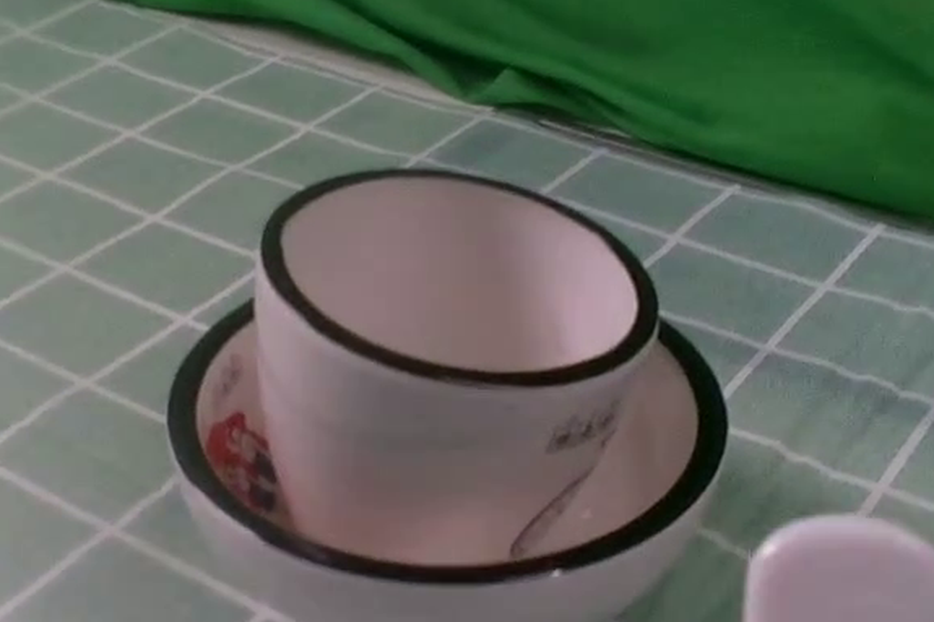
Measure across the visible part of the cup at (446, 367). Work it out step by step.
Physical span ≈ 7.2 cm
Opposite edges: (257, 367), (639, 367)
Apparent span = 639 − 257 = 382 px
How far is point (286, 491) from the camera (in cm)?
29.3
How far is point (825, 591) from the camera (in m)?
0.133
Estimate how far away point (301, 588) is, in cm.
27.1
